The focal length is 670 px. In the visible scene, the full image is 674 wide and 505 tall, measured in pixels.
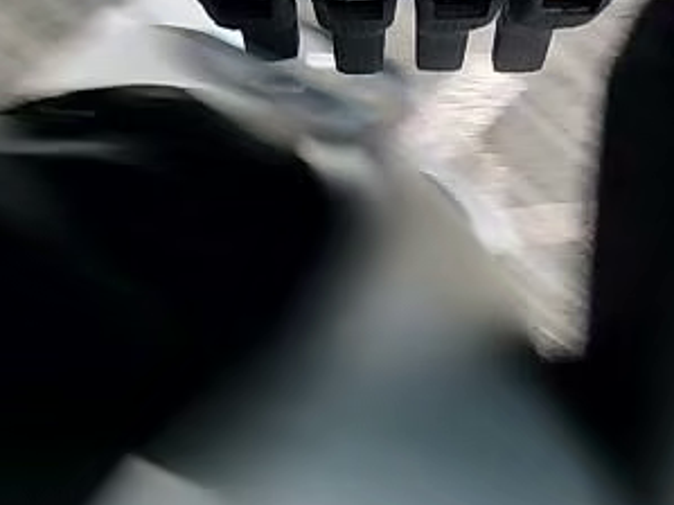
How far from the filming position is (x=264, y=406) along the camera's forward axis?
3.53 inches

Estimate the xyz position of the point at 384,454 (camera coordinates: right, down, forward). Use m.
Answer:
(0.006, 0.023, 0.078)

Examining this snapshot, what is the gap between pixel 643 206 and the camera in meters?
0.052

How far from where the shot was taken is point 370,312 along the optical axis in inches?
4.04

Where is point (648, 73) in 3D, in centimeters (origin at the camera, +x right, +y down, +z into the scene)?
(2.3, -1.3, 4.8)

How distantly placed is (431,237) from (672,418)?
0.229 feet

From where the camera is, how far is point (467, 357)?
7.3cm

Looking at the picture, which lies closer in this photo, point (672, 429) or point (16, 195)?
point (672, 429)

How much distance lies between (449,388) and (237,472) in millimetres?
30

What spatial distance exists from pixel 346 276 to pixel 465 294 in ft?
0.071

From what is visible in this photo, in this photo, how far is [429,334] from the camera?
0.098 metres

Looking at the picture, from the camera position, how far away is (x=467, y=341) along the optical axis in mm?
76

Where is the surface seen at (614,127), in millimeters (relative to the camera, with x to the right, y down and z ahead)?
(23, -10, 53)

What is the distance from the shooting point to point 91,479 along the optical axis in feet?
0.253

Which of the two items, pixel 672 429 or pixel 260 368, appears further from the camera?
pixel 260 368

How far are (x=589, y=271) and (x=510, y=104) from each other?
24.21 inches

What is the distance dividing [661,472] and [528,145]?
63.0 centimetres

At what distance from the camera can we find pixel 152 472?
0.262 ft

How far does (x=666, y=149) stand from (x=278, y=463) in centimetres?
5.9

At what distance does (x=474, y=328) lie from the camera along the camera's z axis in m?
0.081

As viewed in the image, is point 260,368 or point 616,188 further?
point 260,368
